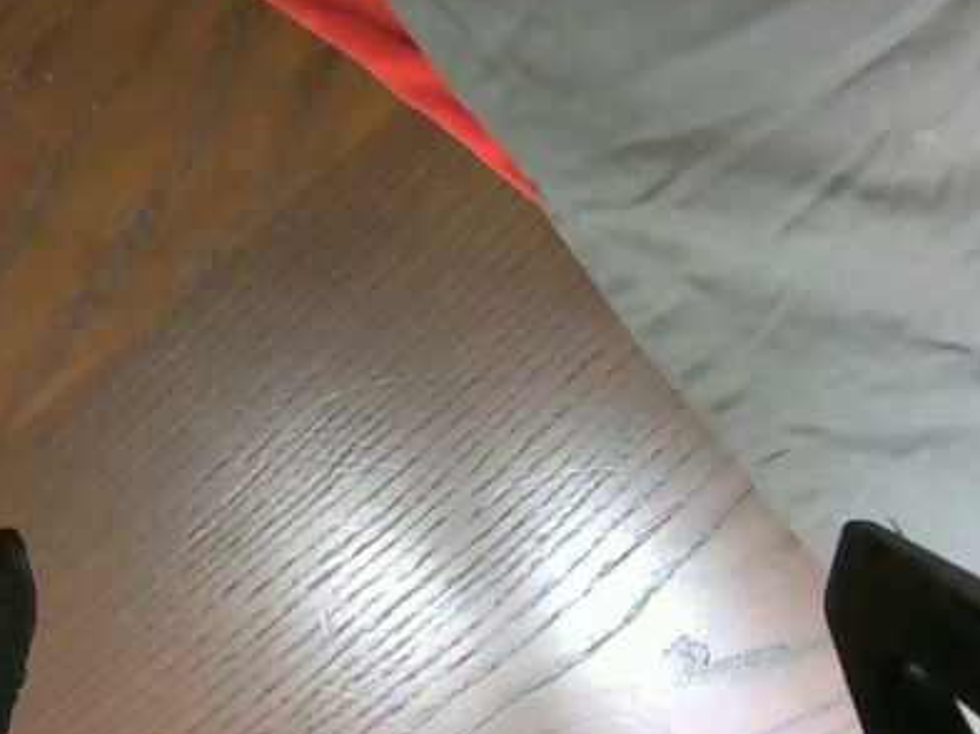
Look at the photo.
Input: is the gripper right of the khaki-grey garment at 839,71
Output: no
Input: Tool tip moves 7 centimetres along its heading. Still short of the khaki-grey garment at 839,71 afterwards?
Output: yes
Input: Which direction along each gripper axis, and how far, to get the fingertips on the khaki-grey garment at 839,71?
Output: 9.9 centimetres right, then 4.0 centimetres up, then 12.7 centimetres forward
